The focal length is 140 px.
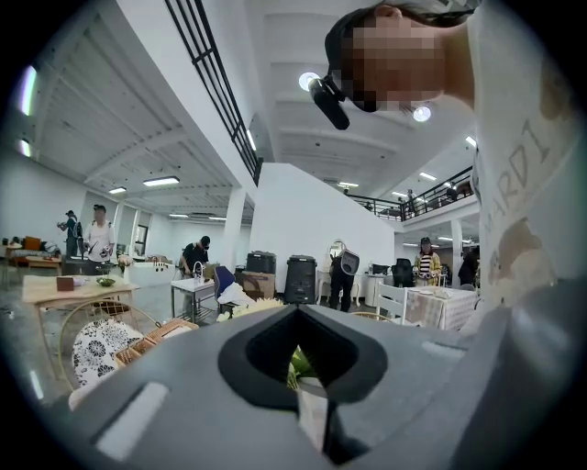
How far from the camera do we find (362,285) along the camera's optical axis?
322.8 cm

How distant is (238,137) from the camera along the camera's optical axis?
2.399m

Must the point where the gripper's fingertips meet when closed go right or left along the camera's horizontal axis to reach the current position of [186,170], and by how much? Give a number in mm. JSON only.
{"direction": "left", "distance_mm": 2345}

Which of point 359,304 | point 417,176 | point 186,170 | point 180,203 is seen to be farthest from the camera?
point 417,176

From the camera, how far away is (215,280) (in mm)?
1473

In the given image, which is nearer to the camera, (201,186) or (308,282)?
(308,282)

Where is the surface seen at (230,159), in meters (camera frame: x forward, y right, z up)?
(2.041, -1.085, 1.306)

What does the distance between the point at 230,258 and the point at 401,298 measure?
8.539 feet

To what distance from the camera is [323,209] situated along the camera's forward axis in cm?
353.7

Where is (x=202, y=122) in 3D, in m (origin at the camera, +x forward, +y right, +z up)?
(1.179, -1.099, 1.353)

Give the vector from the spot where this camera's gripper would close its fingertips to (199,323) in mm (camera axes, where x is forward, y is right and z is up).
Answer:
(1498, -1419, -1238)

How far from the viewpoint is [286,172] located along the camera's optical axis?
3.713 metres

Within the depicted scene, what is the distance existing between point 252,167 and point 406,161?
6431 millimetres

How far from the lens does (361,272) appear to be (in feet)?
10.788

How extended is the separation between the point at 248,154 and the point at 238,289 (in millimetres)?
3137

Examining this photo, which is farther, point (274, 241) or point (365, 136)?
point (365, 136)

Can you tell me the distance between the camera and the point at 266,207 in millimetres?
3563

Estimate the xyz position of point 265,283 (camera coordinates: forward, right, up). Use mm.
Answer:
(2401, -531, -847)

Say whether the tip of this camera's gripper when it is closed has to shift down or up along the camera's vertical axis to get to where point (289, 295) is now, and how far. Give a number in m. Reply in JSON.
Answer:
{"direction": "down", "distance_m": 1.109}

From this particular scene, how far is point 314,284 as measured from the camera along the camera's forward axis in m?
2.622

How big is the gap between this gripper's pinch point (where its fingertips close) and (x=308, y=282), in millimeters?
2654

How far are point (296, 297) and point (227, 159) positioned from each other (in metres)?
2.784

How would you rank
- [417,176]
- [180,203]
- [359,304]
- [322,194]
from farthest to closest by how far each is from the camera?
[417,176] > [180,203] > [322,194] > [359,304]

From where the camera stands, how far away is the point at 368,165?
620.4 centimetres

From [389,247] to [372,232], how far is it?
657 mm

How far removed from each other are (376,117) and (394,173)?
10.141 ft

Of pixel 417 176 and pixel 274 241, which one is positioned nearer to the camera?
pixel 274 241
